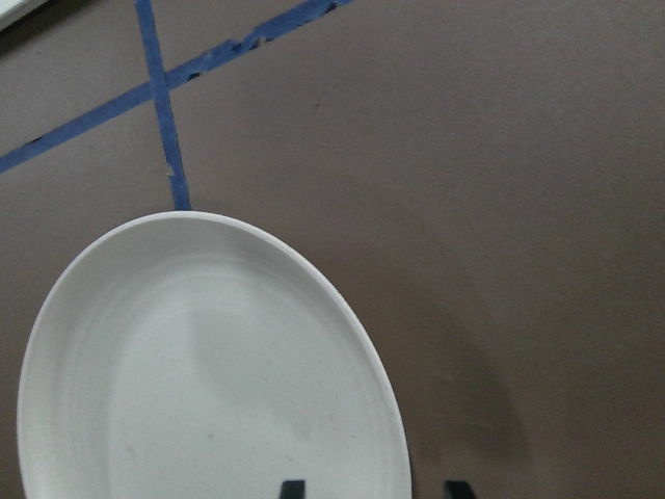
Range to the spot at pixel (548, 113)? Reply in plain English.
Answer: 17.4 cm, roughly.
What's the range from the camera to the spot at pixel (197, 60)? Reply in plain English.
Answer: The spot at pixel (197, 60) sits about 23.5 cm away.
I want to know how far the spot at pixel (143, 121) is from the camera. Reply in plain English.
Answer: Maybe 24.8 cm.
Q: distance between the spot at pixel (143, 121) and the spot at pixel (535, 269)? Reply in plain English.
Answer: ~20.0 cm
Check the photo: how much farther is the spot at pixel (265, 40) than the spot at pixel (641, 126)? Reply in plain English.
Answer: 5.8 cm behind.
what is distance of the spot at pixel (440, 178) to the camera
Reply in plain English.
Answer: Roughly 18.9 cm from the viewpoint.
Check: the spot at pixel (535, 269) nearer than 30 cm to camera? Reply YES or NO.
Answer: YES
